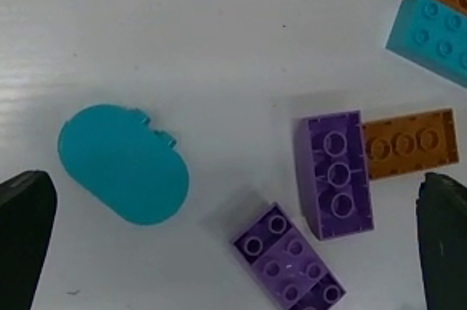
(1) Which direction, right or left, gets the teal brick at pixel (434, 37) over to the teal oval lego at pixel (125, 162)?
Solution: left
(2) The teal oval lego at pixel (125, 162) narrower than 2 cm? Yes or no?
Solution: no
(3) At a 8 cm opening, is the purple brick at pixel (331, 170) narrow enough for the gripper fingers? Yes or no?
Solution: yes
